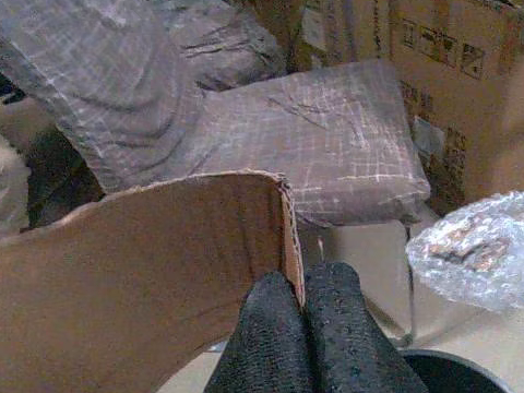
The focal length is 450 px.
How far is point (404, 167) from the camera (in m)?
0.635
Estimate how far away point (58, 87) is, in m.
0.580
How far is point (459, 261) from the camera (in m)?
0.271
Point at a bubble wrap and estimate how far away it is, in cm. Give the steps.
Location: (487, 257)
Edges: (492, 198), (520, 306)
Size in the image = √((520 − 492)² + (306 − 198)²) = 112 px
Actual size ≈ 6.8 cm
Depth = focal length × actual size / size in the image = 450 × 6.8 / 112 = 27.3 cm
